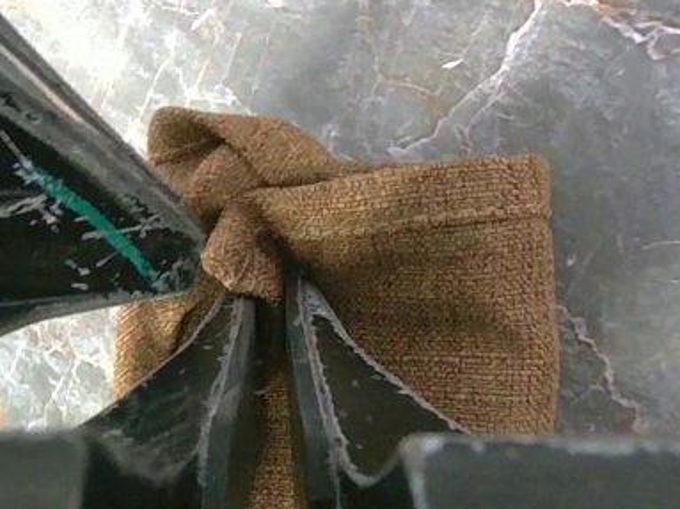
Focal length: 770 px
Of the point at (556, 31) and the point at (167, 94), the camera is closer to the point at (556, 31).
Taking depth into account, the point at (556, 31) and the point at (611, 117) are 1.9 cm apart.
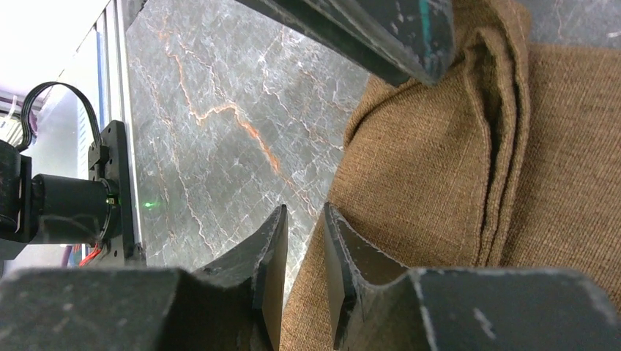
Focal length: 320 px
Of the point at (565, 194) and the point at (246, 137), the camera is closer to the point at (565, 194).
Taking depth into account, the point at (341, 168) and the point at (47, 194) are 26.3 cm apart.
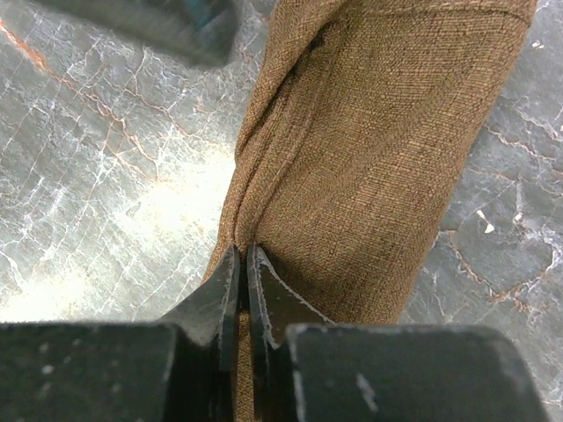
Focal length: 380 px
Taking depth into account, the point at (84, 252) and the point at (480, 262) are 16.9 cm apart.
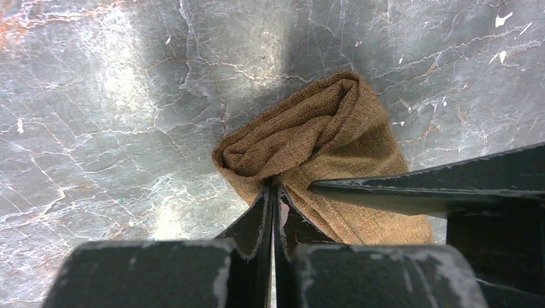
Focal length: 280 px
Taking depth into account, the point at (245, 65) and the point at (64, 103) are 7.7 cm apart.
